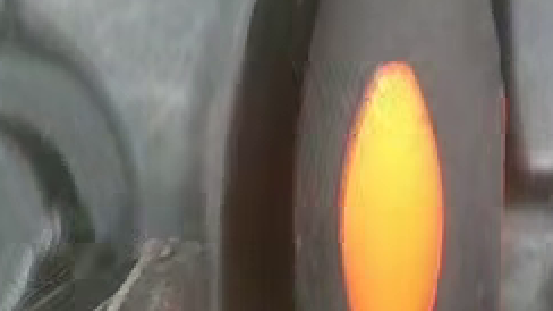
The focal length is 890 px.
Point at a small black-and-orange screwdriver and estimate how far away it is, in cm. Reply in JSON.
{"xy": [395, 216], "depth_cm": 9.9}
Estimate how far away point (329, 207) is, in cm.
10.2
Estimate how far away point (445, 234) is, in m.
0.10
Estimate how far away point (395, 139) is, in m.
0.10
